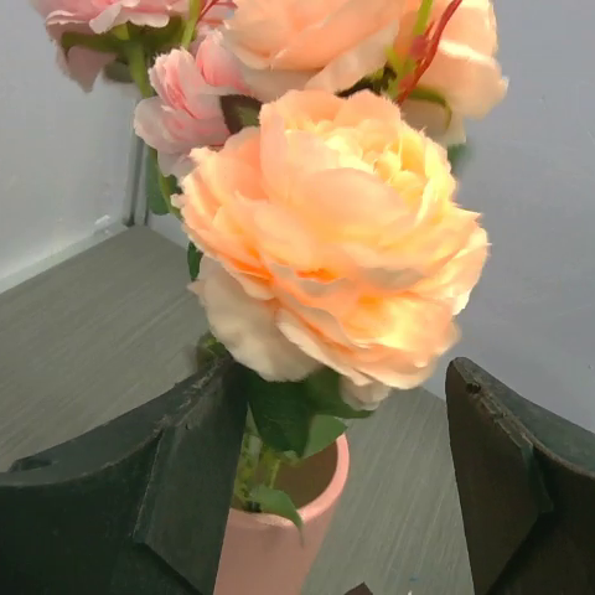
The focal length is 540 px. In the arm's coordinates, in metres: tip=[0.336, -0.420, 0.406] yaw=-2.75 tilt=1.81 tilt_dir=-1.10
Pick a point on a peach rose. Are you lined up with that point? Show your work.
Peach rose: at (329, 228)
Where the gripper would land, going straight down: (344, 365)
Offset right in the picture ≈ -0.018 m
Offset up in the picture ≈ -0.018 m, after correcting for the viewing angle (in raw pixels, the point is above the landing spot)
Picture right, in the arm's axes = (cos(yaw), sin(yaw)) = (cos(-2.75), sin(-2.75)) = (-0.924, -0.382)
Picture up, in the arm's axes = (-sin(yaw), cos(yaw)) = (0.382, -0.924)
Move = offset right × picture right + offset up × picture up = -0.018 × (-0.924, -0.382) + (-0.018) × (0.382, -0.924) = (0.010, 0.024) m
New position = tip + move = (0.336, -0.420) + (0.010, 0.024) = (0.346, -0.396) m
Length of the move = √(0.010² + 0.024²) = 0.026 m
Lined up (within 0.02 m)? 0.026 ≥ 0.02, so no
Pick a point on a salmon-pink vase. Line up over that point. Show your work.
Salmon-pink vase: at (267, 557)
Where the gripper would land, going straight down: (344, 365)
Offset right in the picture ≈ 0.005 m, after correcting for the viewing angle (in raw pixels, the point is left of the landing spot)
Offset up in the picture ≈ 0.013 m, after correcting for the viewing angle (in raw pixels, the point is below the landing spot)
Picture right, in the arm's axes = (cos(yaw), sin(yaw)) = (cos(-2.75), sin(-2.75)) = (-0.924, -0.382)
Picture up, in the arm's axes = (-sin(yaw), cos(yaw)) = (0.382, -0.924)
Move = offset right × picture right + offset up × picture up = 0.005 × (-0.924, -0.382) + 0.013 × (0.382, -0.924) = (0.000, -0.014) m
New position = tip + move = (0.336, -0.420) + (0.000, -0.014) = (0.336, -0.434) m
Length of the move = √(0.000² + (-0.014)²) = 0.014 m
Lined up before the move (within 0.02 m)? 0.014 < 0.02, so yes
